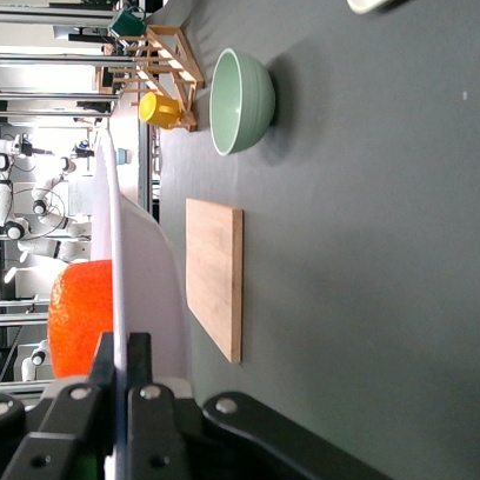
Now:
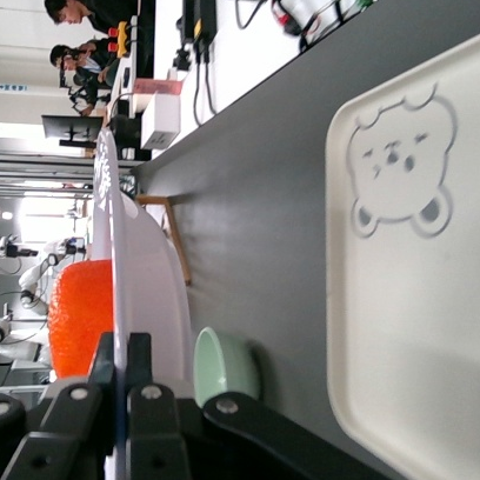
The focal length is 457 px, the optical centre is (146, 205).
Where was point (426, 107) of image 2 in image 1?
out of view
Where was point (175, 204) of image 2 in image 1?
[188, 24]
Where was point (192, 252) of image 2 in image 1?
[205, 51]
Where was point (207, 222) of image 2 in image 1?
[221, 1]
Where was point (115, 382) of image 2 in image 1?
on the gripper
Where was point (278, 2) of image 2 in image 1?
out of view
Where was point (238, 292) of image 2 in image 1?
[253, 33]
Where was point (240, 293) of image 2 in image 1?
[255, 31]
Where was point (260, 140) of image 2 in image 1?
out of view
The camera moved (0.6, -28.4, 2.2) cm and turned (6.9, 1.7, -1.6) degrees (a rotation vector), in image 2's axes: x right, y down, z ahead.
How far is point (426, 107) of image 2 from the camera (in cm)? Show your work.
Same point in image 1: out of view, so can't triangulate
Estimated depth ≈ 30.5 cm
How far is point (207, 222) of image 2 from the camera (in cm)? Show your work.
Same point in image 1: (221, 1)
Lens distortion: small
Without the rotation = (221, 1) rotated by (-6.9, -1.7, 1.6) degrees = (209, 66)
Disparity in y = 66 - 222 = -156 px
Pixels from centre = 66 - 205 = -139 px
Depth = (focal length * move down - pixels from centre * move ahead) / disparity = (457 * (-28.4) - (-139) * 2.2) / (-156) = (-12978.8 - (-305.8)) / (-156) = -12673 / (-156) = 81.2 cm
